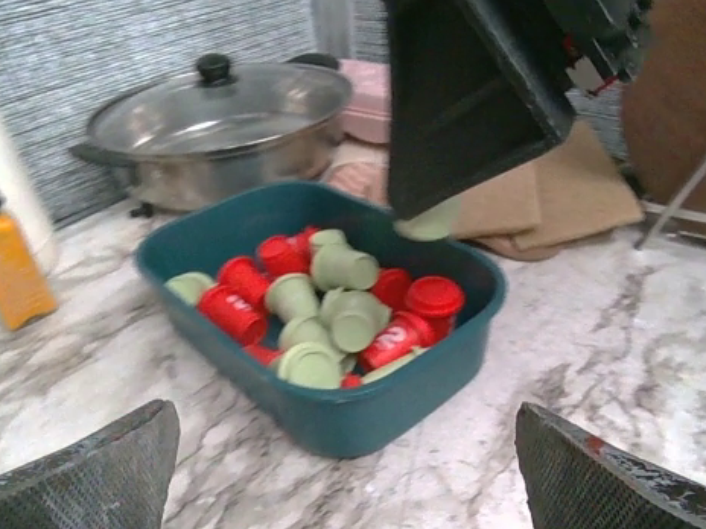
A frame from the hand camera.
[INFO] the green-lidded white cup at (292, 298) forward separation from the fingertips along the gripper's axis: 20.7 centimetres
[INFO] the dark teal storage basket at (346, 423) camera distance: 30.6 centimetres
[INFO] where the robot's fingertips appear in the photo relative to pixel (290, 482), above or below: above
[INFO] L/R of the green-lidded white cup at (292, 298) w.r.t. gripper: left
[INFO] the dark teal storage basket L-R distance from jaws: right by 0.4 centimetres
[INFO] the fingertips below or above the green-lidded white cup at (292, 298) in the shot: below
